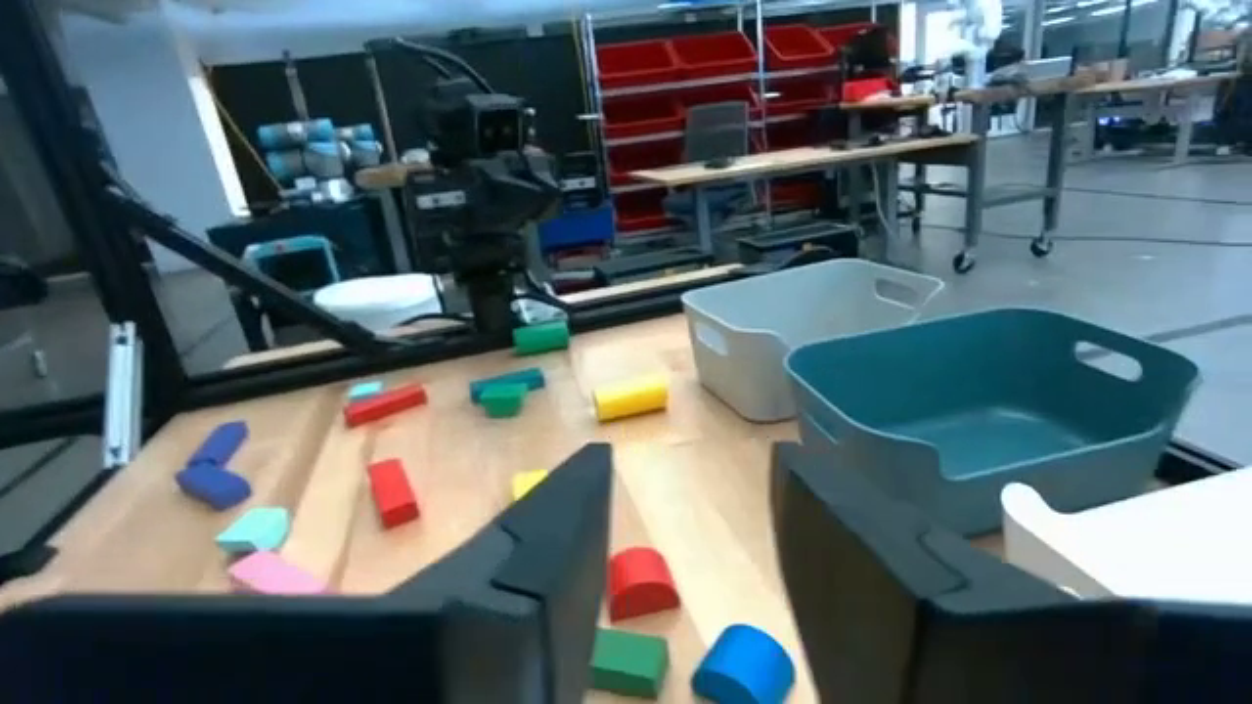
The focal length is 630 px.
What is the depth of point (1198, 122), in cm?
490.6
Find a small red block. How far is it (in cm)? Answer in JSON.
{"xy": [640, 583], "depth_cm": 32.1}
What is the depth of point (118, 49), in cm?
375.9
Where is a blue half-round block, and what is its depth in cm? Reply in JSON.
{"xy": [746, 673], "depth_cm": 26.3}
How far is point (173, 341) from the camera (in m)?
0.66
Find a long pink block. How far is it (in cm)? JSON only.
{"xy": [263, 573], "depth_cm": 37.2}
